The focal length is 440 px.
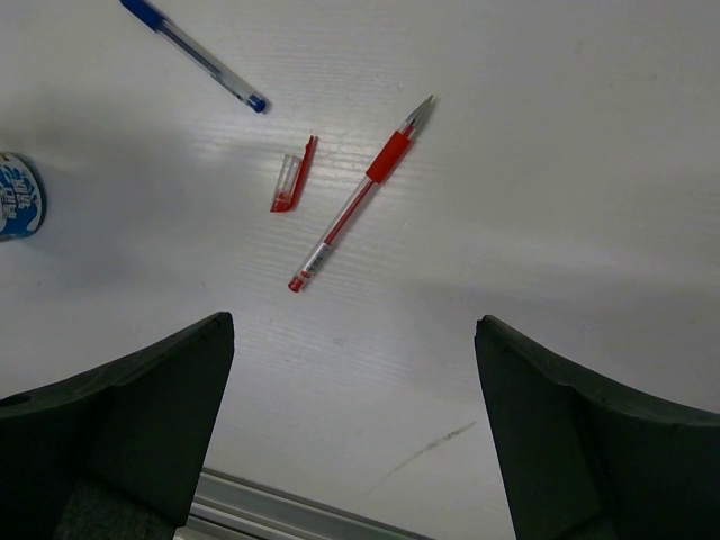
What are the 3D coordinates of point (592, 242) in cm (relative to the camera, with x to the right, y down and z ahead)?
(11.5, -1.3, 22.7)

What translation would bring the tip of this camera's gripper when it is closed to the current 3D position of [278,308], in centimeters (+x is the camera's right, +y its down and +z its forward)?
(-5.2, 0.7, 13.2)

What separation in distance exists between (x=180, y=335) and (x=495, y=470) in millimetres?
216

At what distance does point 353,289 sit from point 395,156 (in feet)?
0.266

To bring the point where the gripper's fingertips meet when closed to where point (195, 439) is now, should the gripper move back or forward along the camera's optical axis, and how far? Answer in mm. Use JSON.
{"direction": "back", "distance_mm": 31}

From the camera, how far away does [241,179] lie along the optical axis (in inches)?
10.75

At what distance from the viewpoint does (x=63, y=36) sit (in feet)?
0.951

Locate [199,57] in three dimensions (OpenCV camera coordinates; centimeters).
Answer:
(-10.2, -12.6, 26.3)

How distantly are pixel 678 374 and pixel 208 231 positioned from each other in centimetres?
28.2

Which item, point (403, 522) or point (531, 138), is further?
point (403, 522)

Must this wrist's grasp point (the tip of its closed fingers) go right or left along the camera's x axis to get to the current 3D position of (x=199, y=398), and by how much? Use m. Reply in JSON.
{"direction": "left", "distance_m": 0.041}

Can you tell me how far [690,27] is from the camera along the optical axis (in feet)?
0.660

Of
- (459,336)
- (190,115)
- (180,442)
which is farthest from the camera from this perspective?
(190,115)

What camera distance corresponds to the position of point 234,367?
0.298m

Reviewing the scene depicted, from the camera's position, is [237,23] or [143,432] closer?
[143,432]

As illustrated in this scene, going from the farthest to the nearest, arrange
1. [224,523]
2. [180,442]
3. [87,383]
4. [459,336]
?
[224,523], [459,336], [180,442], [87,383]

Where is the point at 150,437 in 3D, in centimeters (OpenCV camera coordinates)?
(-4.7, 3.7, 9.4)

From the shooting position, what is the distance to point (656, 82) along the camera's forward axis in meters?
0.208

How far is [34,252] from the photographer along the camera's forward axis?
32.8cm

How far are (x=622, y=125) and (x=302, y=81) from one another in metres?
0.171

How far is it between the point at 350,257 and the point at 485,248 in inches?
3.06

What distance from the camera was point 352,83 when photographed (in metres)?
0.245

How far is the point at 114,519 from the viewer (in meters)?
0.082

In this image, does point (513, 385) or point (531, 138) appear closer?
point (513, 385)

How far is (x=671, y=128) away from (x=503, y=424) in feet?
0.588

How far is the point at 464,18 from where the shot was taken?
0.739ft

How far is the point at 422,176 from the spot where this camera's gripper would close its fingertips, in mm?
122
